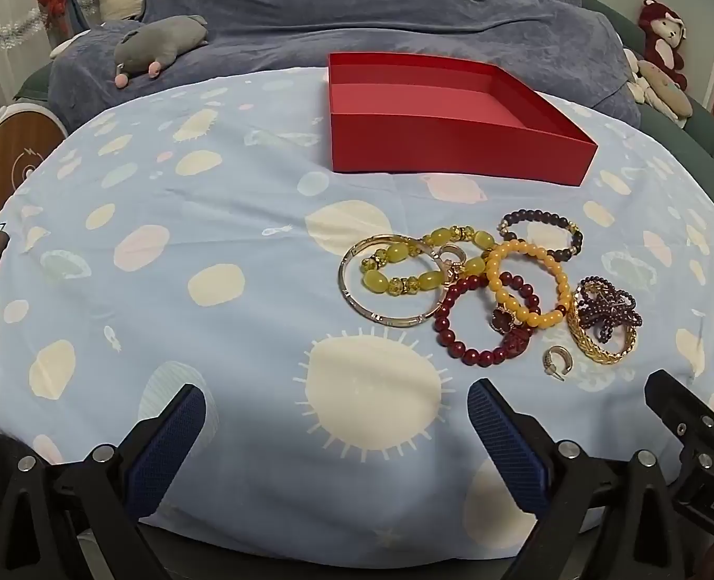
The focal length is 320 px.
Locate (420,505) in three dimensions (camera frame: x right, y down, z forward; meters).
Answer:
(0.027, 0.086, 0.107)

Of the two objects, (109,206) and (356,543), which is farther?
(109,206)

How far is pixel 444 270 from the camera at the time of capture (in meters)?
0.178

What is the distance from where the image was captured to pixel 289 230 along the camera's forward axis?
19.8cm

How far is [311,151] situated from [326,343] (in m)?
0.179

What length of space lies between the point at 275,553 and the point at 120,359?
127mm

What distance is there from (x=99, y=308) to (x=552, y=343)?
10.70 inches

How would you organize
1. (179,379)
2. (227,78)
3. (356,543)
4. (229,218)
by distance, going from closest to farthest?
(356,543) → (179,379) → (229,218) → (227,78)

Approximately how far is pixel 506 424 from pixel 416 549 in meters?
0.066

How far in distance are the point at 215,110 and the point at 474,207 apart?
0.337m

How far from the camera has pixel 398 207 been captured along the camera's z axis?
0.685 feet

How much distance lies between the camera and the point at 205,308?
0.162 metres

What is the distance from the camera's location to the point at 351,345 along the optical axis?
0.153 metres

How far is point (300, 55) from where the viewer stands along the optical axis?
0.736 meters

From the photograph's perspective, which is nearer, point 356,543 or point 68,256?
point 356,543

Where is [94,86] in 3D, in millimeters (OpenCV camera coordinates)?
(-879, -703, 653)

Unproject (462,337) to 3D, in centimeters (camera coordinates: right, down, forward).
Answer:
(5.4, 2.4, 15.7)

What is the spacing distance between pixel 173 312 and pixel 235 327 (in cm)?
4.1

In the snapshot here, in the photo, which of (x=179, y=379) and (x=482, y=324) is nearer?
(x=179, y=379)

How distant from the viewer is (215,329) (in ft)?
0.506

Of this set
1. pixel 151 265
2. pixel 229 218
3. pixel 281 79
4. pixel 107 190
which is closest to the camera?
pixel 151 265

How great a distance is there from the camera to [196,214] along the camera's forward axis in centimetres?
21.0

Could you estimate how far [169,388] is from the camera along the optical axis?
13.2 centimetres
